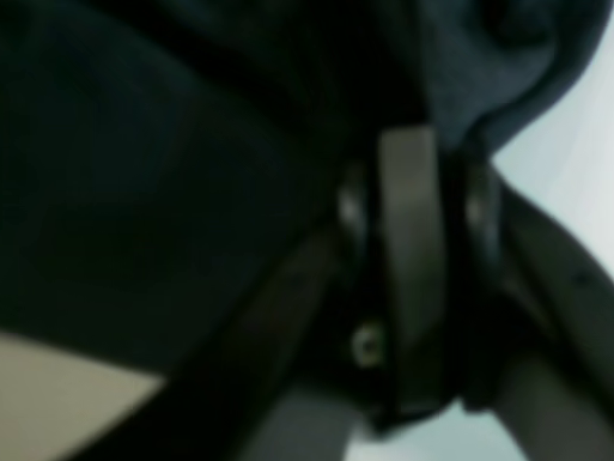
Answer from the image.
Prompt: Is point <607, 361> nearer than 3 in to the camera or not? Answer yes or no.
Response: yes

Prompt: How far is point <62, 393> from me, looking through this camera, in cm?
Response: ~16.4 cm

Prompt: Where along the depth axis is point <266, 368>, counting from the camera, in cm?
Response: ~7.0 cm

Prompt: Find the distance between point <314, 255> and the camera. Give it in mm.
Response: ~90 mm

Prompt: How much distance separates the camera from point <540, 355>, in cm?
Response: ~7.5 cm

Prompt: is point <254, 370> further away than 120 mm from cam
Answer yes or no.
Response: no

